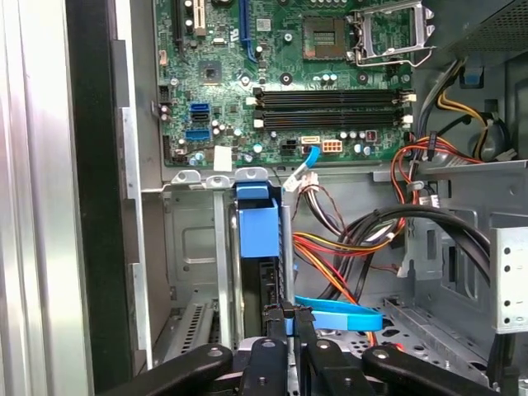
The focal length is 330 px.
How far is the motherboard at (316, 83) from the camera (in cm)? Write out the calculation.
True size ≈ 24.8 cm
Opposite edges: (158, 83), (411, 83)
Size in the image = 411 − 158 = 253 px
Distance = focal length × true size ÷ size in the image = 330 × 24.8 ÷ 253 = 32.3 cm
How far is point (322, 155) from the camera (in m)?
0.322
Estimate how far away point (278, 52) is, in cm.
31.5
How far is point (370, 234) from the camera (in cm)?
29.8
